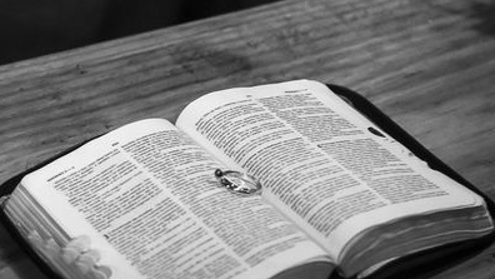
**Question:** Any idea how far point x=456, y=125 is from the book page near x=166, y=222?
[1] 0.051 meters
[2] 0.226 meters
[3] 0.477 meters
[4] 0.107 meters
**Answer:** [2] 0.226 meters

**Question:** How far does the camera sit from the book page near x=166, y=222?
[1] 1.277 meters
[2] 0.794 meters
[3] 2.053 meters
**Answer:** [2] 0.794 meters

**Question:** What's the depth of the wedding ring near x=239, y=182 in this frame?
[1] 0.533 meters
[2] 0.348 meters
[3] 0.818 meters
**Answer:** [3] 0.818 meters

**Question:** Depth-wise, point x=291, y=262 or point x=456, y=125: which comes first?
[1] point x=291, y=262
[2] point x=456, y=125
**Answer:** [1] point x=291, y=262

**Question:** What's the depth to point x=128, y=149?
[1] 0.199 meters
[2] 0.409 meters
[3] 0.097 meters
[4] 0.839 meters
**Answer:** [4] 0.839 meters

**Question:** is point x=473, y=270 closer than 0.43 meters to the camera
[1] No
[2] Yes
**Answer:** [1] No

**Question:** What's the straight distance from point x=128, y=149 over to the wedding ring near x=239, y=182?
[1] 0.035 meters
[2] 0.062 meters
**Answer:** [2] 0.062 meters

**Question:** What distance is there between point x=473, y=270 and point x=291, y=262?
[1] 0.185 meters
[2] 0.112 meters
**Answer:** [2] 0.112 meters

